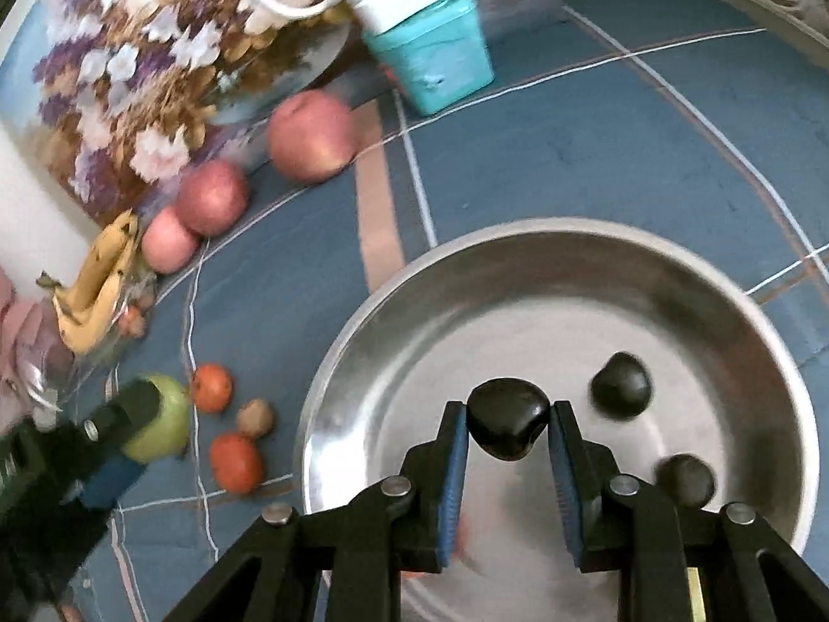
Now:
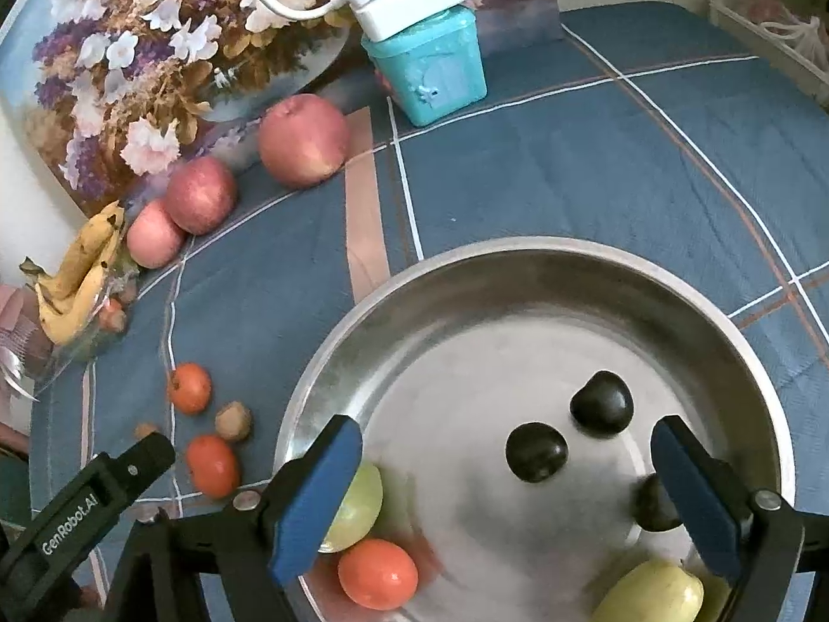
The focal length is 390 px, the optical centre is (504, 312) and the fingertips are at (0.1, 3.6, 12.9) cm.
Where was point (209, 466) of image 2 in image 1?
[232, 463]
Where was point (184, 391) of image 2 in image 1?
[205, 392]
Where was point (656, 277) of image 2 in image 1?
[672, 255]
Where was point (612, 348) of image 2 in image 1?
[630, 329]
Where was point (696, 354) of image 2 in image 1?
[715, 333]
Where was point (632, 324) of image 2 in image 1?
[650, 304]
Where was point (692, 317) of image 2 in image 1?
[710, 295]
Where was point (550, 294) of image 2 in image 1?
[567, 276]
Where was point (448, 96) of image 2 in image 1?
[454, 84]
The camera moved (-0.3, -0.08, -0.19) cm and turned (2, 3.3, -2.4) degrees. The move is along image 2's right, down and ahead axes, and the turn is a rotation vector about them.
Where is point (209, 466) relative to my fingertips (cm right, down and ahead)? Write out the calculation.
Match in image 1: (232, 463)
Lens distortion: too large to triangulate
Depth ≈ 16.3 cm
Right of the camera ≈ -16.9 cm
Down from the camera ≈ 8.9 cm
Offset = (right, down, depth) - fingertips = (-16.9, 8.9, 16.3) - (0.1, 3.6, 12.9) = (-17.0, 5.3, 3.4) cm
Between the fingers? no
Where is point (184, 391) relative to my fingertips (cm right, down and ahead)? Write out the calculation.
Match in image 1: (205, 392)
Lens distortion: too large to triangulate
Depth ≈ 19.1 cm
Right of the camera ≈ -21.4 cm
Down from the camera ≈ 5.3 cm
Offset = (right, down, depth) - fingertips = (-21.4, 5.3, 19.1) - (0.1, 3.6, 12.9) = (-21.5, 1.7, 6.2) cm
Between the fingers? no
